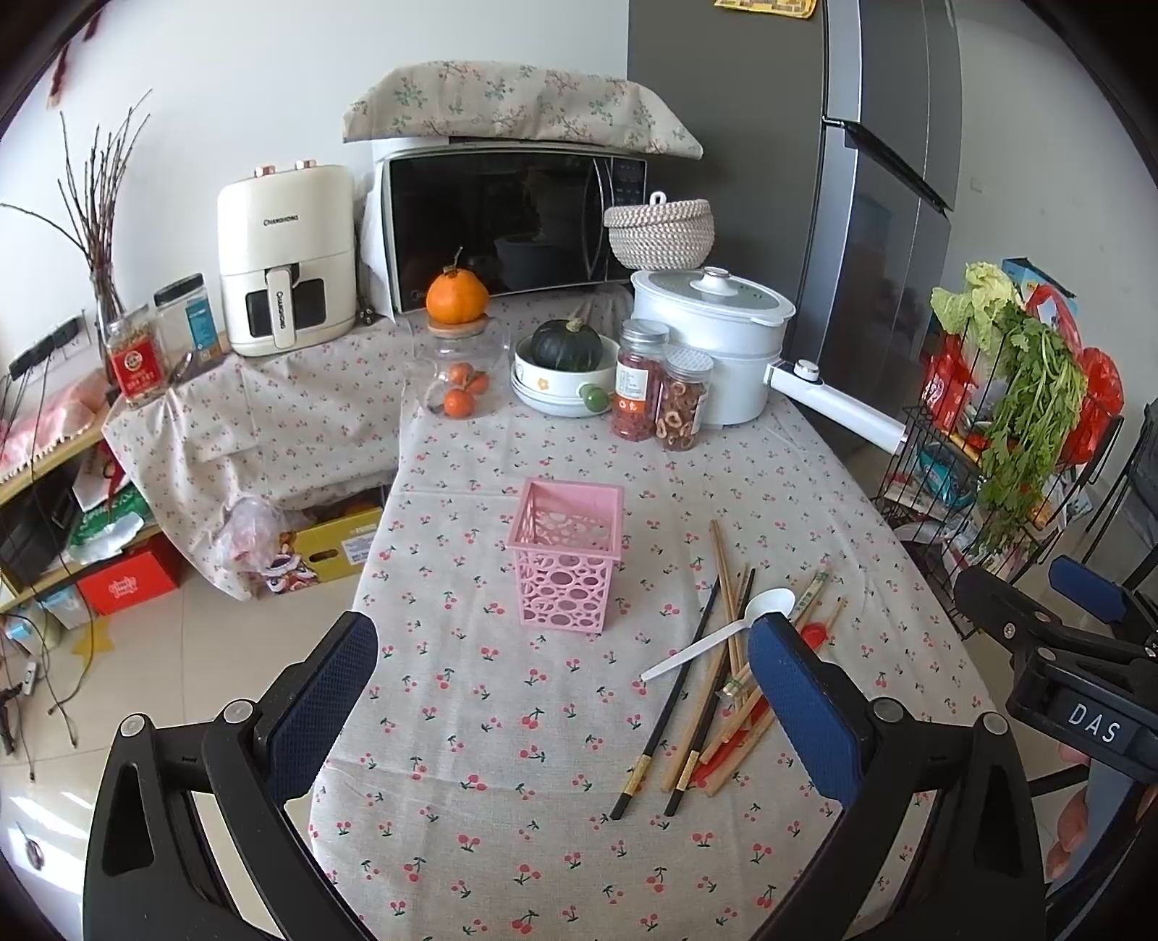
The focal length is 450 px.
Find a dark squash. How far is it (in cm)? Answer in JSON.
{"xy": [561, 344], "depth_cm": 57.4}
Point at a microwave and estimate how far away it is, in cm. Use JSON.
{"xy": [516, 211], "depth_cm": 59.6}
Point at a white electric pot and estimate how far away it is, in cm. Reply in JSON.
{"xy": [713, 312], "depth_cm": 48.4}
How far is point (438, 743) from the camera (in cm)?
27.1
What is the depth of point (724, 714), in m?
0.29
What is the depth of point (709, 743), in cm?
27.5
